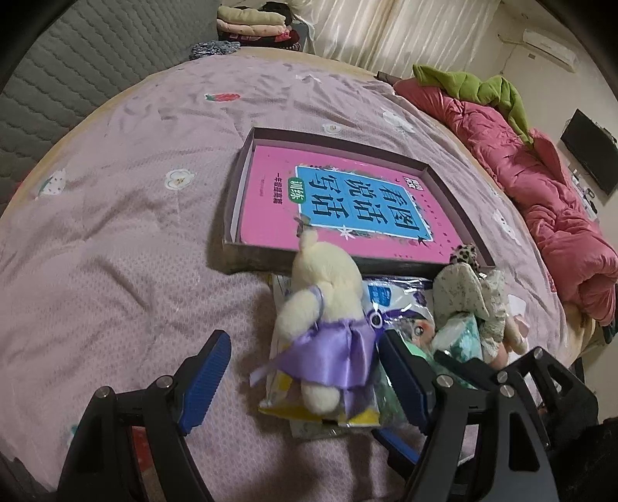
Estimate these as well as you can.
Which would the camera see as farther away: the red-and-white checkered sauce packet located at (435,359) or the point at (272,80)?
I can't find the red-and-white checkered sauce packet in this picture.
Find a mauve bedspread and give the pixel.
(128,231)
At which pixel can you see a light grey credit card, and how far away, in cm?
There isn't a light grey credit card in this view.
